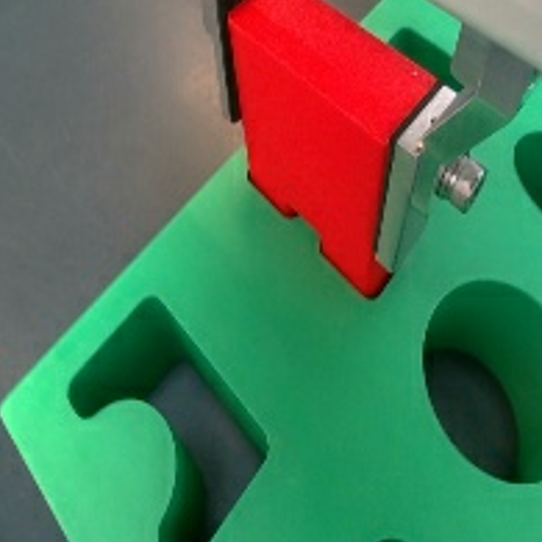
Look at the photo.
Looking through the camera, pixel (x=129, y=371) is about 17.5 cm away.
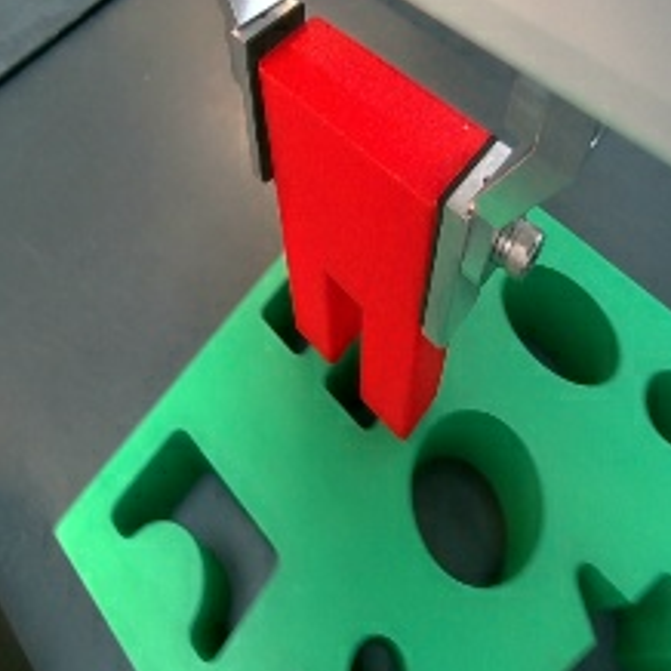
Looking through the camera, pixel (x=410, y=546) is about 18.5 cm away.
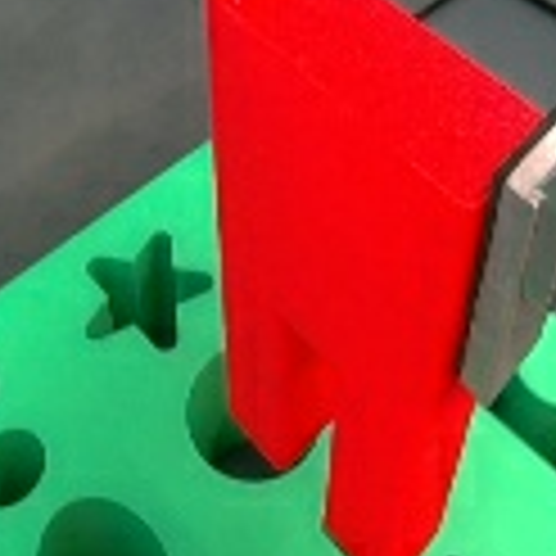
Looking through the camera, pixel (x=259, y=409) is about 19.3 cm away.
